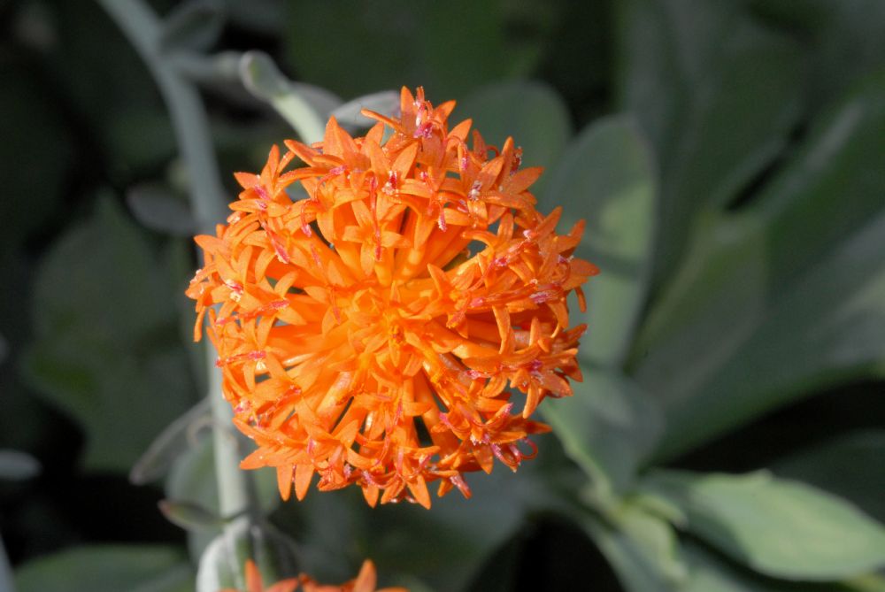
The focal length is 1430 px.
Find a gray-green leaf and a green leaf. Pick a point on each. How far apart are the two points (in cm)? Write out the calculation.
Gray-green leaf: pixel (611, 227), depth ≈ 10.8 cm
Green leaf: pixel (109, 339), depth ≈ 12.2 cm
Gap across the image ≈ 4.2 cm
Depth gap = 12.2 − 10.8 = 1.4 cm
Distance = √(gap across the image² + depth gap²) = √(4.2² + 1.4²) = 4.4 cm
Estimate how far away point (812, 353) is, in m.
0.116
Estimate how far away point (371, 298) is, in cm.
8.7
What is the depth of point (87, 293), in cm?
12.2
